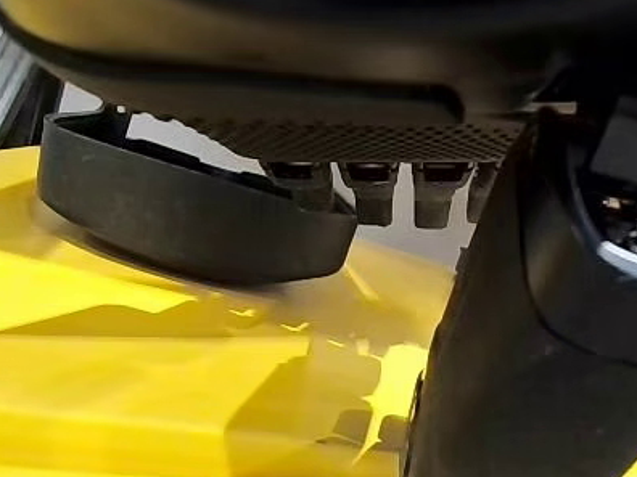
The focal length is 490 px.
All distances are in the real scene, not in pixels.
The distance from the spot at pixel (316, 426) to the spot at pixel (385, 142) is 0.075 m.
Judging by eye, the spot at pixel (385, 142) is 0.084 m from the camera.
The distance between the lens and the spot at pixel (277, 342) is 0.171 m.
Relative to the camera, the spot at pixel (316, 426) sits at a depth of 0.123 m.
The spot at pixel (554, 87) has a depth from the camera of 0.058 m.
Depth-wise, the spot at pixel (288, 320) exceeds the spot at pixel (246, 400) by 0.068 m.
